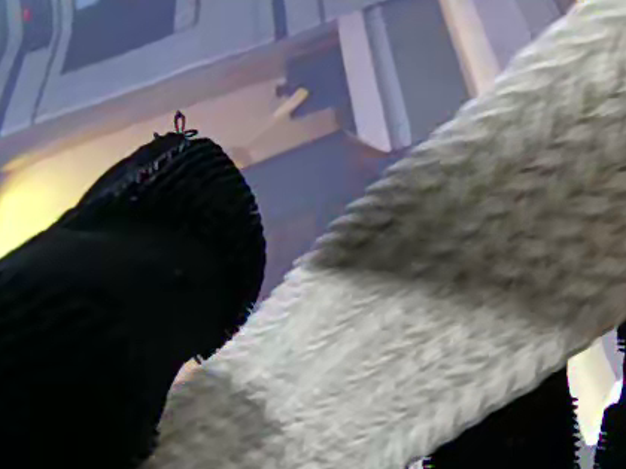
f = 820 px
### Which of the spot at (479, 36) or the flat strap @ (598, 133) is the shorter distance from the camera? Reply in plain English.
That's the flat strap @ (598, 133).

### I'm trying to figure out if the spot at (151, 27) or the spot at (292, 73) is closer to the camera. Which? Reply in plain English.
The spot at (292, 73).

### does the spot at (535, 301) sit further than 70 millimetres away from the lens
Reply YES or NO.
YES

